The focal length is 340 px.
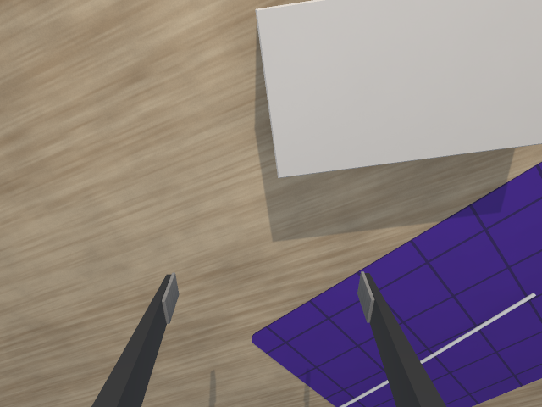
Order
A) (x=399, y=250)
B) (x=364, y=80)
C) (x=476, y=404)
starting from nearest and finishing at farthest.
(x=364, y=80), (x=399, y=250), (x=476, y=404)

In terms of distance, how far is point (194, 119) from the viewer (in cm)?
24.6

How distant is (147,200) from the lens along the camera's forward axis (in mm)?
277

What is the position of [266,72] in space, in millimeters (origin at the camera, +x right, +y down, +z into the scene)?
(-3, -73, 188)

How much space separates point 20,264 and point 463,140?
0.374m

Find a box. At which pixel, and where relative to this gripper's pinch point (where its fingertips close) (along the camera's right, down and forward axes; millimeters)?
[399, 80], offset (74, -109, 25)

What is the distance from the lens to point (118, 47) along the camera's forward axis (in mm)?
222

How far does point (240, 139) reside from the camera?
25.4cm

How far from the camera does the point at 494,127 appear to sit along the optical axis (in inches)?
8.11

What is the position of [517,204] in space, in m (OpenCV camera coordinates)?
(0.208, 0.001, 0.284)

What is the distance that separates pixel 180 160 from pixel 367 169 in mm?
147

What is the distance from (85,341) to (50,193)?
178mm

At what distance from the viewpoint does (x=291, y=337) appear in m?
0.359

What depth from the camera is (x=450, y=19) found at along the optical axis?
177 mm

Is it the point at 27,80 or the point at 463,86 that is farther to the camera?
the point at 27,80

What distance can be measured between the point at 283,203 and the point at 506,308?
26.2cm

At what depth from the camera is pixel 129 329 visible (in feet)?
1.151

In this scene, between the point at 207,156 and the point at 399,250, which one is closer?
the point at 207,156
